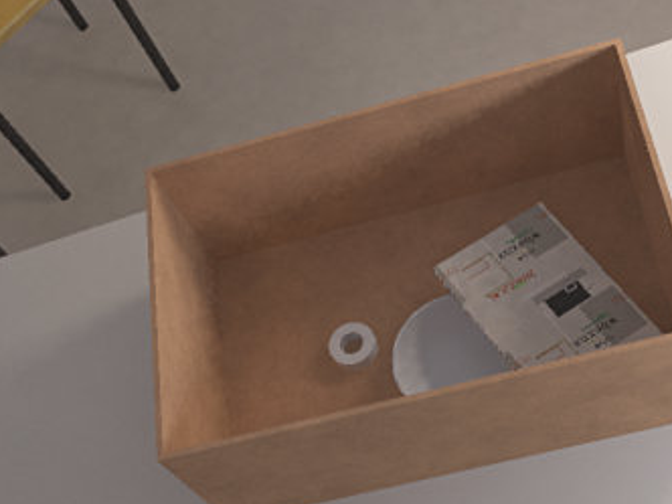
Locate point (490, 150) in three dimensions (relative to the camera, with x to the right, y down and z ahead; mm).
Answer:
(202, -131, 1441)

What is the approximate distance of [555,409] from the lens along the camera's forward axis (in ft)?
3.919

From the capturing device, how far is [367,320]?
1.457m

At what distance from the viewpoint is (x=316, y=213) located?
1512mm

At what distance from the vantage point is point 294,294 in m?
1.512

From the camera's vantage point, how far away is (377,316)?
4.776 ft

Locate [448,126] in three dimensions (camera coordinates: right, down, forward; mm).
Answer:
(141, -156, 1392)

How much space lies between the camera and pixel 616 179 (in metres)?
1.462

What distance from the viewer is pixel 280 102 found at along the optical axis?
8.782ft

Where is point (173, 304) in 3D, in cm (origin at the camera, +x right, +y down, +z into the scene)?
(-19.7, 6.5, 135.1)

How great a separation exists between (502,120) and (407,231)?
213 millimetres

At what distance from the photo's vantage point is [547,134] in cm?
142.6

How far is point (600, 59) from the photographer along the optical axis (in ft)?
4.337
